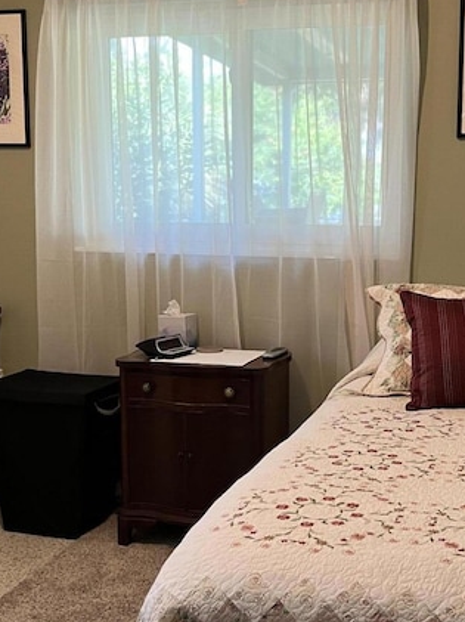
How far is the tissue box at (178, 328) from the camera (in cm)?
368.6
